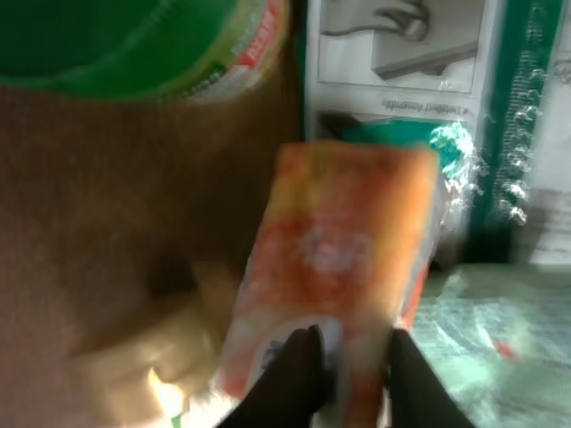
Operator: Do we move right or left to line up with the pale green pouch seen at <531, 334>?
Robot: Right.
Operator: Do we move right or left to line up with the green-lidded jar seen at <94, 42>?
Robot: Left.
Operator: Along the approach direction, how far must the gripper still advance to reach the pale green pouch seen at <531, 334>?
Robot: Roughly 2.4cm.
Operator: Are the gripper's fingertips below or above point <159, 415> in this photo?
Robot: Above.
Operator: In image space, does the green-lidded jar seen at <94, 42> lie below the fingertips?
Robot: No.
